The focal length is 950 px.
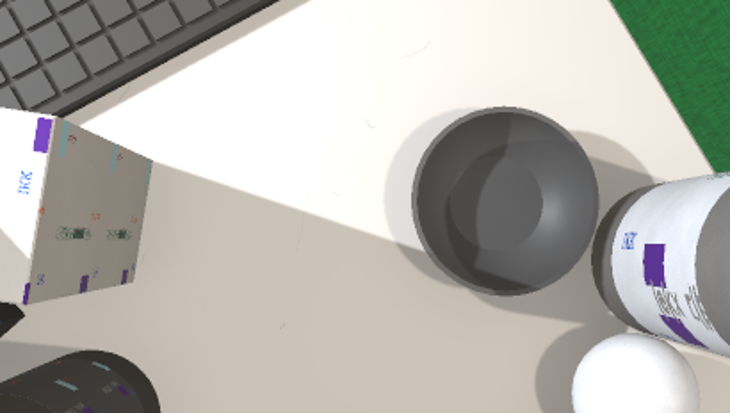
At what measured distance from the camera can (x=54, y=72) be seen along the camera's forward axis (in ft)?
1.69

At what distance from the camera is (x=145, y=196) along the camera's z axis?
20.67 inches

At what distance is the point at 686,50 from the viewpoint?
2.896 feet

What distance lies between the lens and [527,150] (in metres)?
0.53

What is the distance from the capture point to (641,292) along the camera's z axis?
0.46m

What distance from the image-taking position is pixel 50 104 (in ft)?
1.70

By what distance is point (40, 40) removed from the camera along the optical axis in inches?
20.30
